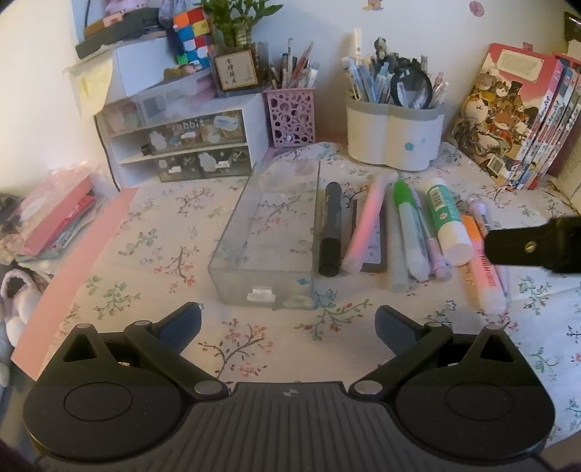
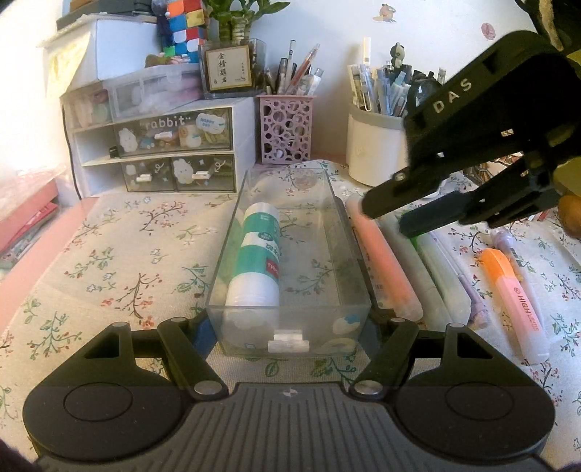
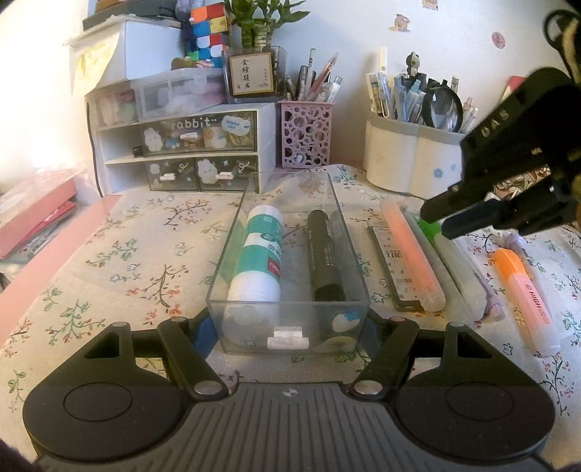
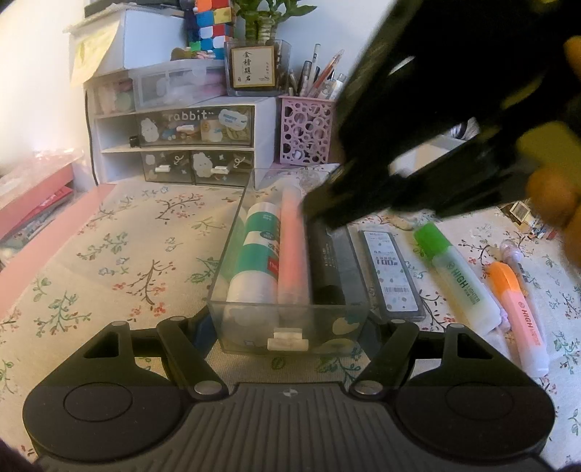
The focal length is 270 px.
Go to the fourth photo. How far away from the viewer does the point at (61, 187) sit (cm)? Approx. 39.3 cm
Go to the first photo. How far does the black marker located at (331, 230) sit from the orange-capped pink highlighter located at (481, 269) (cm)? Approx. 13.8 cm
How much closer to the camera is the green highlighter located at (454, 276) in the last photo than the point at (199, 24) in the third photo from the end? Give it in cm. 6.8 cm
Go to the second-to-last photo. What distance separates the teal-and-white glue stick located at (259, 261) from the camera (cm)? Approx. 15.0 cm
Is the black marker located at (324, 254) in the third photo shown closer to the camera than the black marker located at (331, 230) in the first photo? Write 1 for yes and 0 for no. 1
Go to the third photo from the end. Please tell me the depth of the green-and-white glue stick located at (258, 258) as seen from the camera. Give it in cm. Approx. 14.9 cm
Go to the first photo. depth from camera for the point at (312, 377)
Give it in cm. Approx. 15.7 cm
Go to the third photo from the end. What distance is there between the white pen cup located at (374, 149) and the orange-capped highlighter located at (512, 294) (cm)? Approx. 20.1 cm
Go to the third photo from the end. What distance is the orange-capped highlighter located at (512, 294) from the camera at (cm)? Approx. 14.9 cm
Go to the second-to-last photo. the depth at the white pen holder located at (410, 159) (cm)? Approx. 27.4 cm
